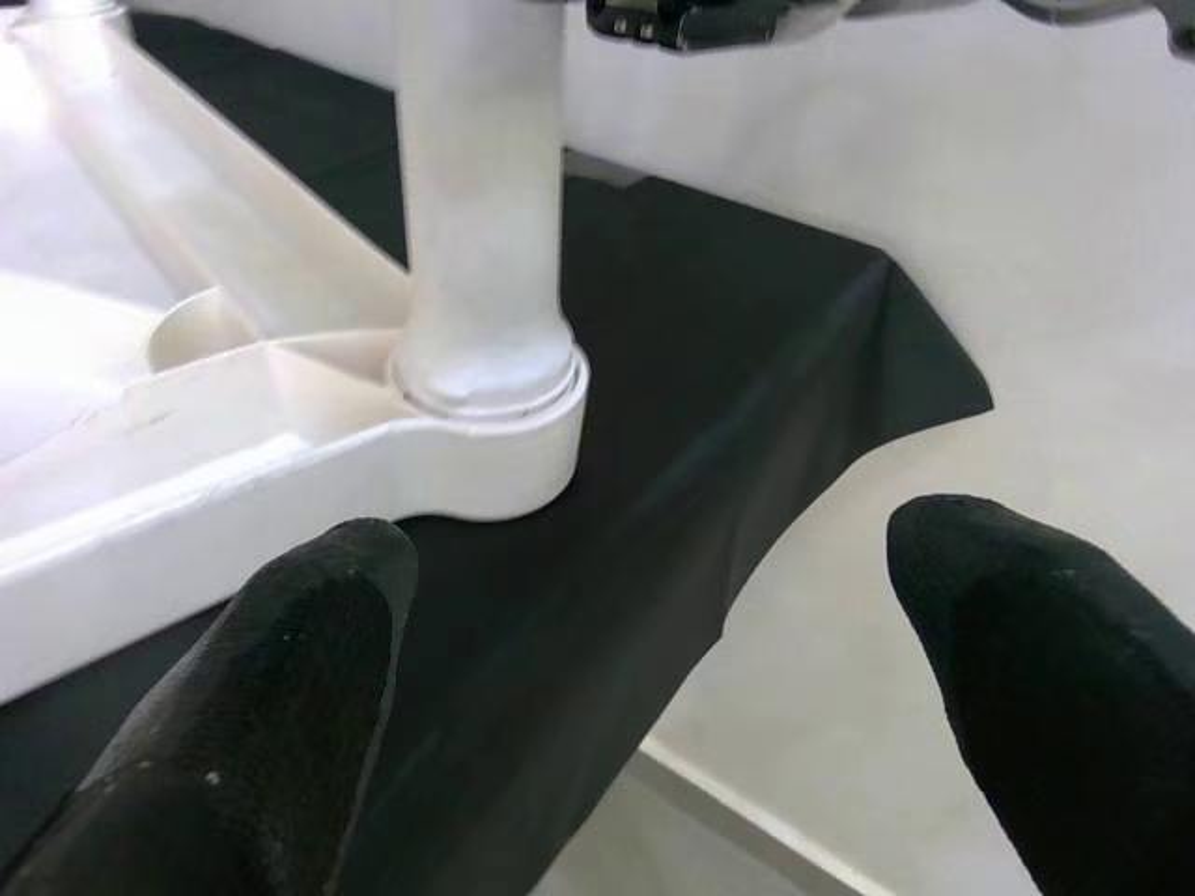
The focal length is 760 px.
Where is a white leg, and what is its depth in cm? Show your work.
Pixel: (488, 344)
Opposite edges: (406, 208), (559, 208)
Size in the image = 559 - 406 = 153 px
True size ~ 4.5 cm
Distance from the camera = focal length * true size / size in the image = 760 * 4.5 / 153 = 22.4 cm
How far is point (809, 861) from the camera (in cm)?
79.2
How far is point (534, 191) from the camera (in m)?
0.22
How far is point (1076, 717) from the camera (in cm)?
6.8
